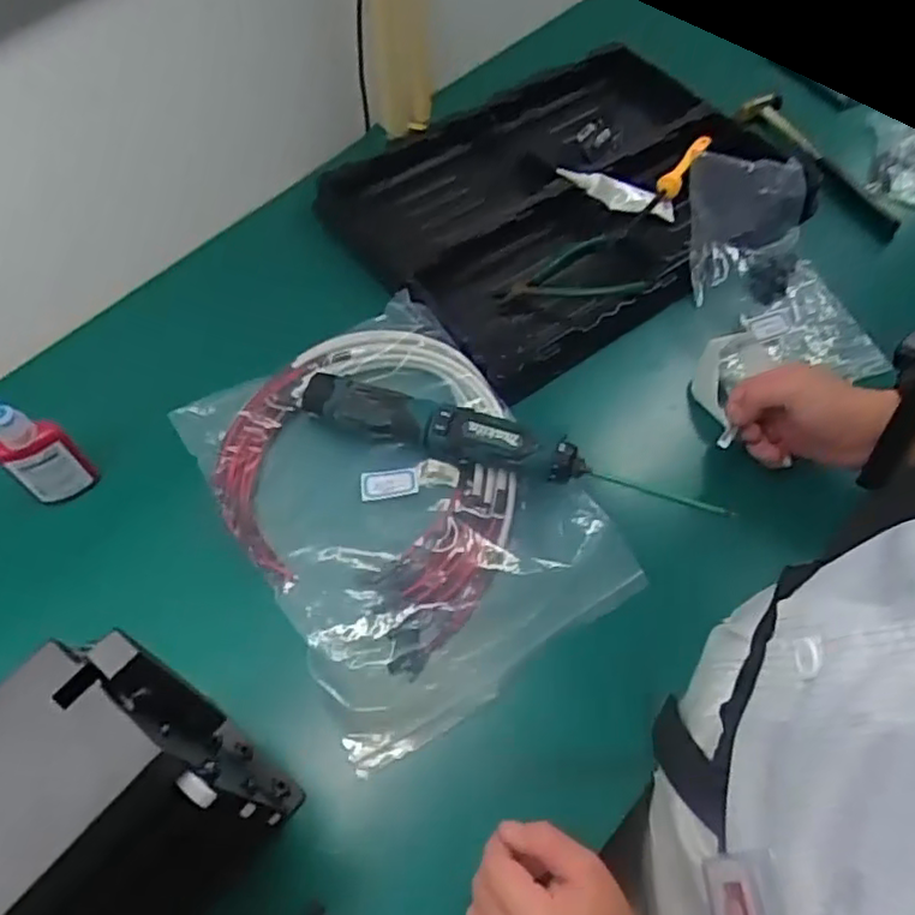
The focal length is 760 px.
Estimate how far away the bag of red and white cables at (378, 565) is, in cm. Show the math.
Edges: (314, 344), (497, 693)
Real size across the line of sight ≈ 35.4 cm
Size in the image = sqrt((497 - 314)^2 + (693 - 344)^2) = 394 px
Depth = focal length * real size / size in the image = 760 * 35.4 / 394 = 68.3 cm
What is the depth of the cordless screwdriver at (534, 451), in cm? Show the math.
Edges: (301, 396), (729, 512)
Real size across the line of sight ≈ 39.9 cm
Size in the image = sqrt((729 - 301)^2 + (512 - 396)^2) = 443 px
Depth = focal length * real size / size in the image = 760 * 39.9 / 443 = 68.5 cm
